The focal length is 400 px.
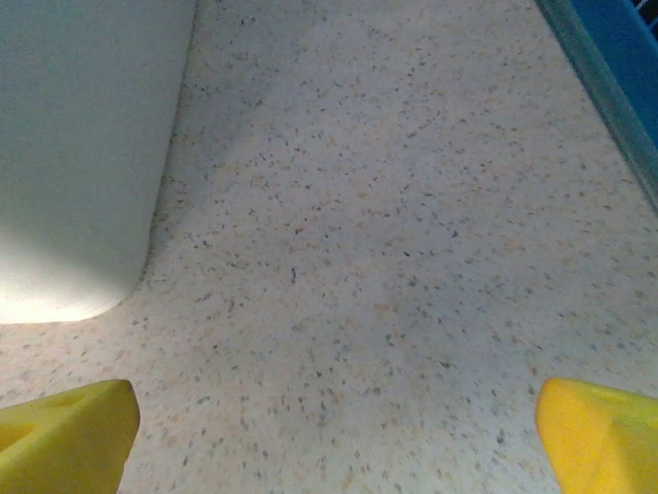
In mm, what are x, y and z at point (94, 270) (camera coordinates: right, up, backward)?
(-93, -7, -157)

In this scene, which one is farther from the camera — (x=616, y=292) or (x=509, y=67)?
(x=509, y=67)

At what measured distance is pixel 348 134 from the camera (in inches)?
8.93

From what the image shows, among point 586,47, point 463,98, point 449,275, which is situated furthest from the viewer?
point 586,47

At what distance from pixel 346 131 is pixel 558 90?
138 millimetres

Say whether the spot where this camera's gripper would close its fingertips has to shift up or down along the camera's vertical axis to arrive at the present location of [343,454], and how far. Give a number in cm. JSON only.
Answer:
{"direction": "down", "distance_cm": 5.2}

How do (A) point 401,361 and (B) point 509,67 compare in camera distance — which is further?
(B) point 509,67

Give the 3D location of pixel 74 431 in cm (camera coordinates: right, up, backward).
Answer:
(-4.7, -3.3, -7.3)

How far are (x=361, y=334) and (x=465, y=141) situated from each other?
126 mm

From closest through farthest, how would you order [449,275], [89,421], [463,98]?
1. [89,421]
2. [449,275]
3. [463,98]

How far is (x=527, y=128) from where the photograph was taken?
9.26 inches

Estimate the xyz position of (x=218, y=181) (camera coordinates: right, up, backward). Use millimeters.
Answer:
(-59, 37, -212)

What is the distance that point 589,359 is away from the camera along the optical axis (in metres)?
0.19

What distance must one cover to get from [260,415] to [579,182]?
209mm

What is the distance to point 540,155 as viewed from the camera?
9.01 inches

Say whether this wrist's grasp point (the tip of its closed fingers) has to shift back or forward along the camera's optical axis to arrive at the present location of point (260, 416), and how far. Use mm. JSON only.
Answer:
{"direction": "forward", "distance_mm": 81}

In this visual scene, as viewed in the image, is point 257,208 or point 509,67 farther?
point 509,67

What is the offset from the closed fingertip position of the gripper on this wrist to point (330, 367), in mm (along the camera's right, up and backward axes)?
(-1, -18, -90)

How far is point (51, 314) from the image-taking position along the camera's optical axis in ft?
0.55

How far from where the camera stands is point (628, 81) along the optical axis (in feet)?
0.88

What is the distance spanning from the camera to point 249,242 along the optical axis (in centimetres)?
20.1

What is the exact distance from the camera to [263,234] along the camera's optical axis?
203 mm

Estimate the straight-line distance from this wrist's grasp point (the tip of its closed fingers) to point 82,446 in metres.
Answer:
0.05

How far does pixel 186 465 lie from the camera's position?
16.6cm

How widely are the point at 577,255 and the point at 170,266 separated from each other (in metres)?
0.21

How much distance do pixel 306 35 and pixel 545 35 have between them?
157 millimetres

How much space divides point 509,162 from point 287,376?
16.7 centimetres
